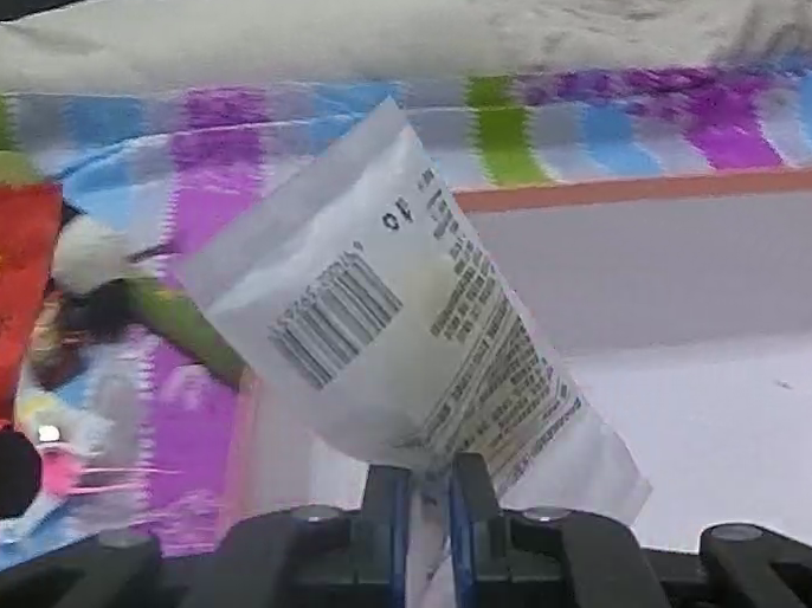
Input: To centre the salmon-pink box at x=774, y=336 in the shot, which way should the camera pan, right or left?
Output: right
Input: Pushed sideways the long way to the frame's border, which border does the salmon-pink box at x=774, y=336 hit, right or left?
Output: left
